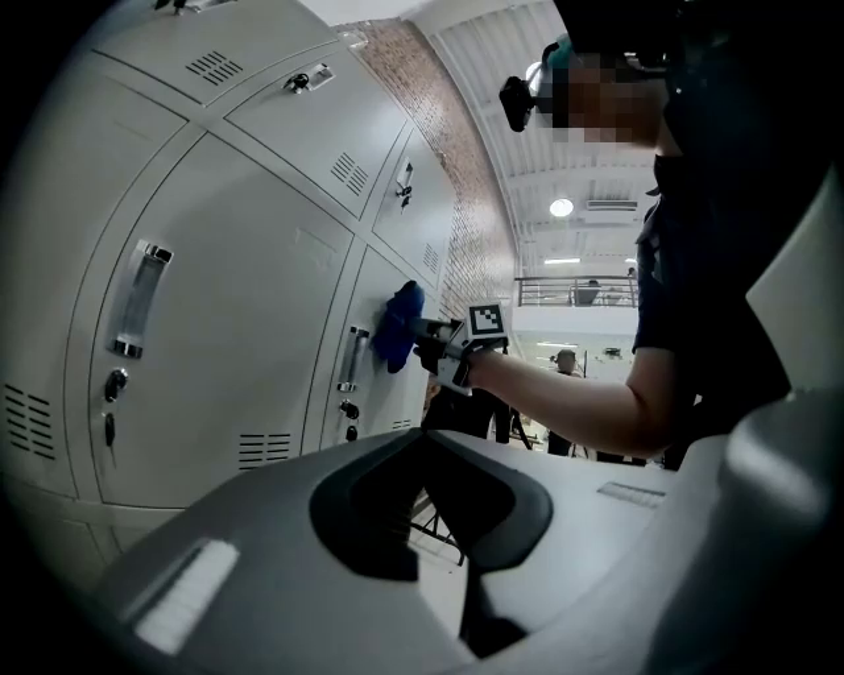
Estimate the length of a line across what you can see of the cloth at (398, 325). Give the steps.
Real size ≈ 16.0 cm
Edge pixels: (384, 361), (416, 283)
Size in the image = √((416 - 384)² + (361 - 283)²) = 84 px
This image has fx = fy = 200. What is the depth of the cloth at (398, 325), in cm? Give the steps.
Depth = focal length × real size / size in the image = 200 × 16.0 / 84 = 38.1 cm
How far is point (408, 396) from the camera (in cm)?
45.2
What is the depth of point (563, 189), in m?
3.438
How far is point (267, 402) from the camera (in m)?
0.200
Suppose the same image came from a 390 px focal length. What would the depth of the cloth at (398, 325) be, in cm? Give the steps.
Depth = focal length × real size / size in the image = 390 × 16.0 / 84 = 74.3 cm
